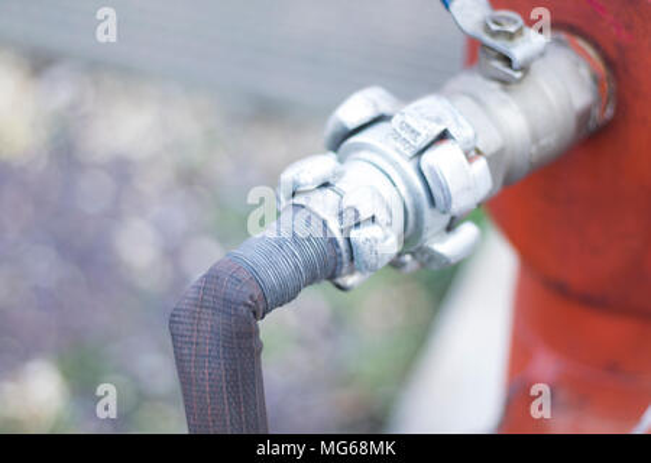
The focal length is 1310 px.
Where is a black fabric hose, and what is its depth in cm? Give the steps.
Position in the image: (236, 317)
Endpoints: (190, 430), (303, 210)
Size in the image = sqrt((303 - 190)^2 + (430 - 210)^2) = 247 px
True size ≈ 10.2 cm
Depth = focal length * true size / size in the image = 1310 * 10.2 / 247 = 54.1 cm
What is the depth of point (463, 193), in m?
0.573
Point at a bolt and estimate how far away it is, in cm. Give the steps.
Position in the image: (504, 25)
Endpoints: (486, 23), (522, 26)
Size in the image = sqrt((522 - 486)^2 + (26 - 23)^2) = 36 px
True size ≈ 1.7 cm
Depth = focal length * true size / size in the image = 1310 * 1.7 / 36 = 61.9 cm
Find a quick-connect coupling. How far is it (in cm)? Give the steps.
Position in the image: (441, 156)
Endpoints: (326, 220), (603, 70)
Size in the image = sqrt((603 - 326)^2 + (220 - 70)^2) = 315 px
True size ≈ 14.1 cm
Depth = focal length * true size / size in the image = 1310 * 14.1 / 315 = 58.6 cm
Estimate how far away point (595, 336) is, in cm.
75.0
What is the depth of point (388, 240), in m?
0.549
